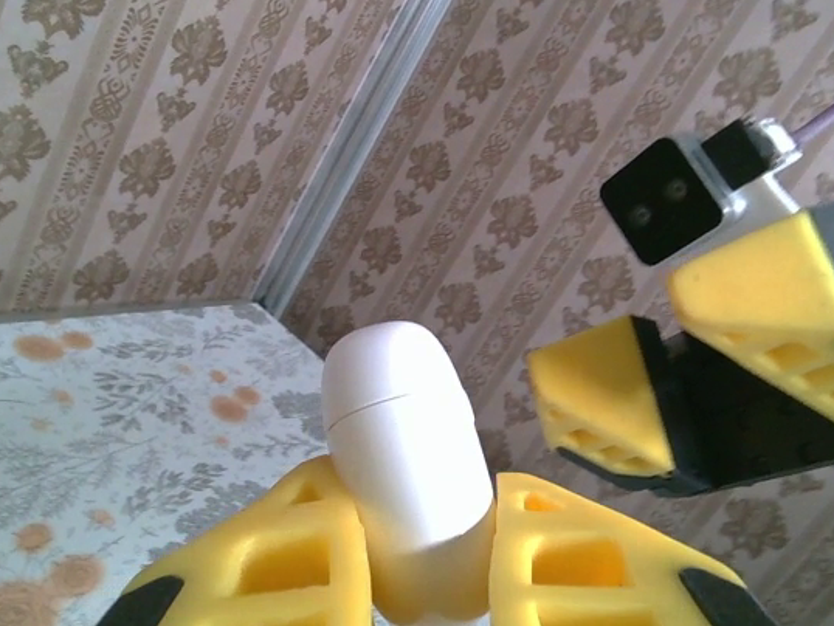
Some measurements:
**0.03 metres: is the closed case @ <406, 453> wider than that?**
No.

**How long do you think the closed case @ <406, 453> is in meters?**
0.040 metres.

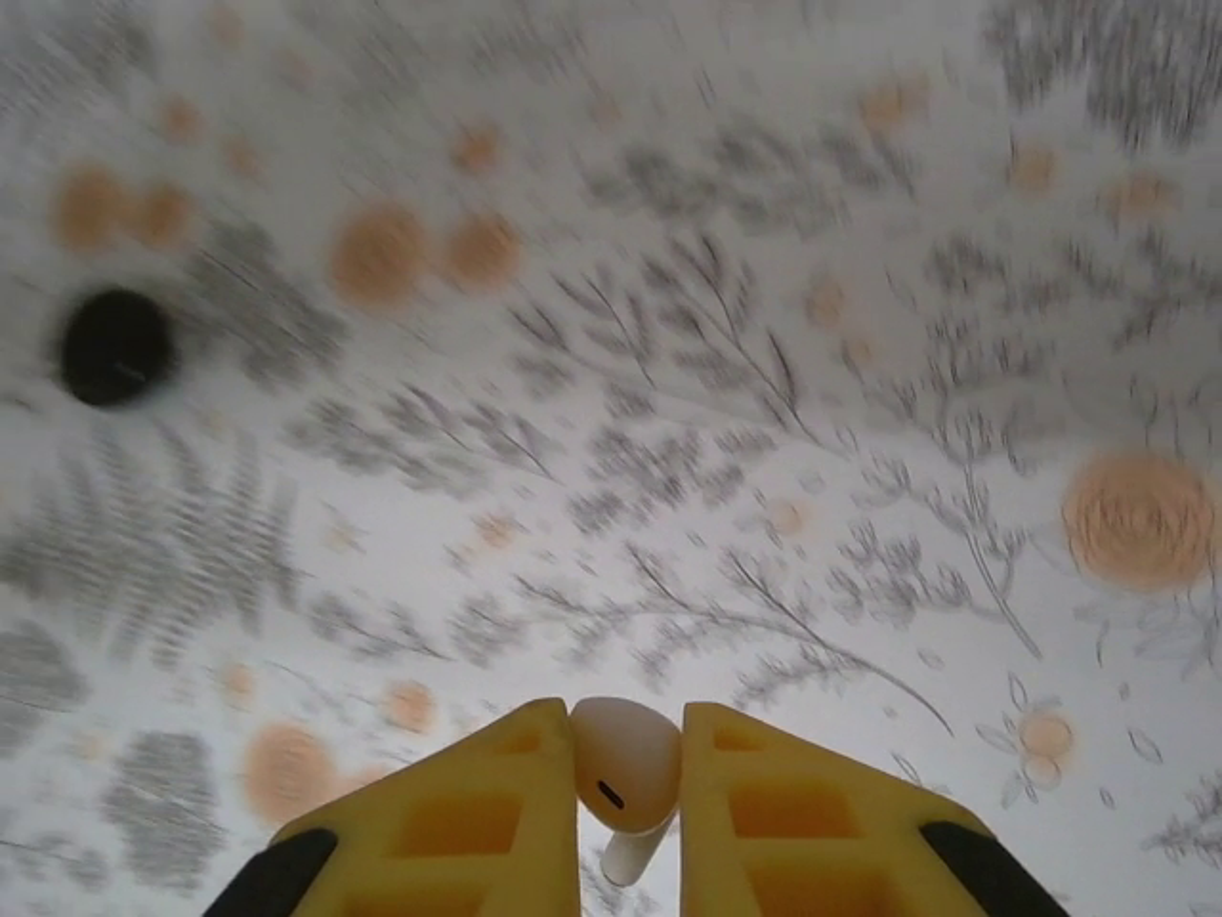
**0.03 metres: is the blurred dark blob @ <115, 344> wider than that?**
Yes.

